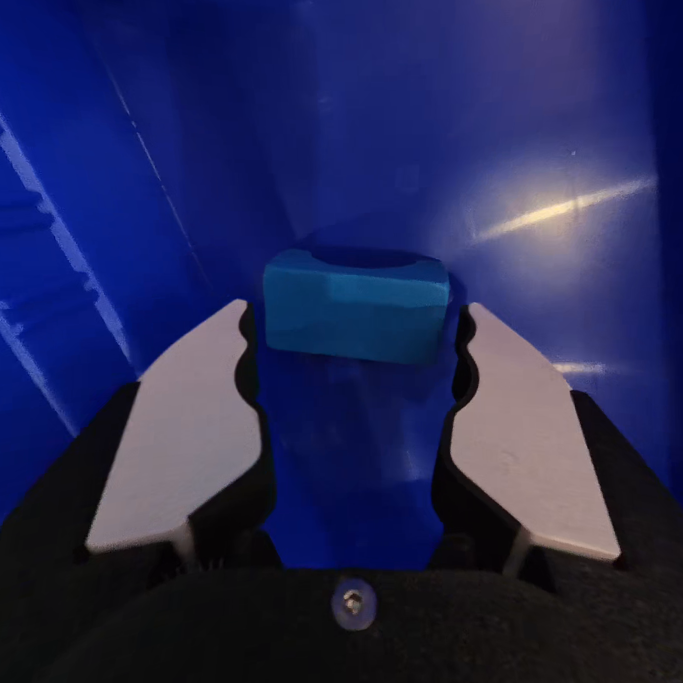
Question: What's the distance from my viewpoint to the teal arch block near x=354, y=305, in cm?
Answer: About 12.5 centimetres.

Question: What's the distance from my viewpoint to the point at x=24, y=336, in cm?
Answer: About 10.1 centimetres.

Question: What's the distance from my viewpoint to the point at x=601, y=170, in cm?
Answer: About 12.6 centimetres.

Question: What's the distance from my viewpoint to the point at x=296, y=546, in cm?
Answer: About 20.2 centimetres.

